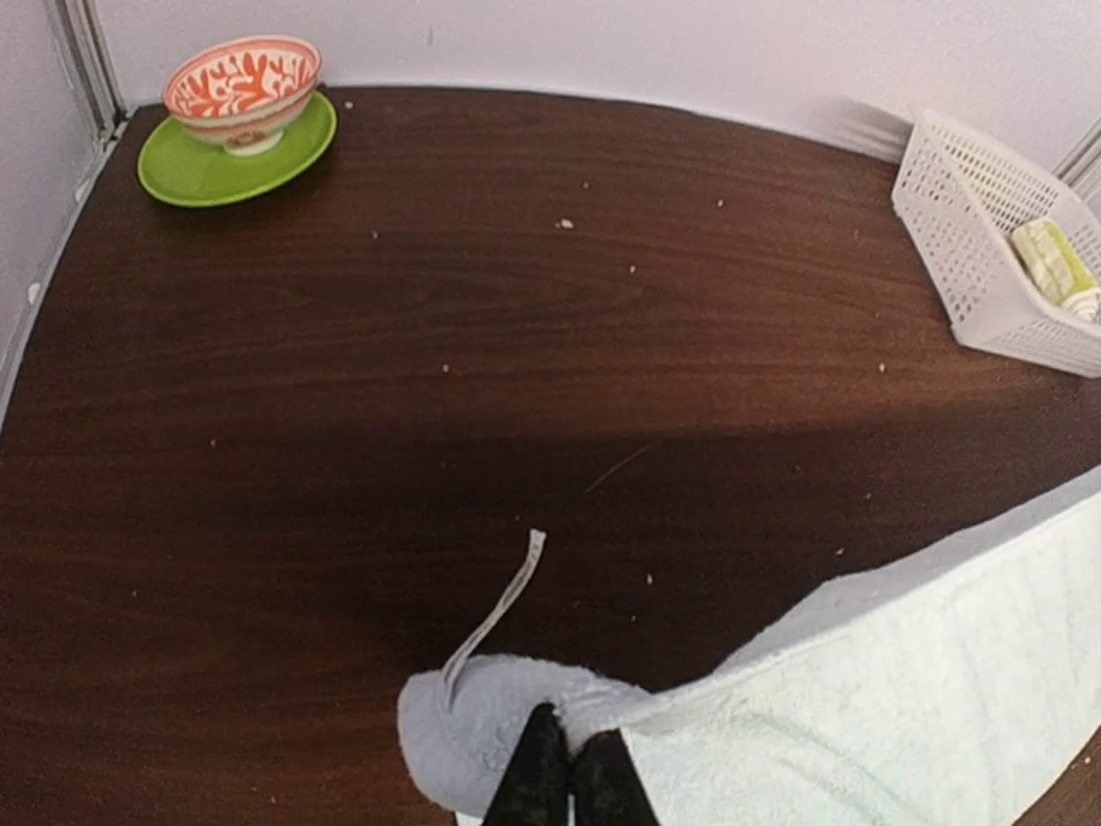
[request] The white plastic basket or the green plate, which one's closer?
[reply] The green plate
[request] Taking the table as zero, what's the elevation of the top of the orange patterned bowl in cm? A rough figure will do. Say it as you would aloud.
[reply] Six centimetres
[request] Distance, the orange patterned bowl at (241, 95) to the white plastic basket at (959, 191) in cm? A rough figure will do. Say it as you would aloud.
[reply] Fifty-eight centimetres
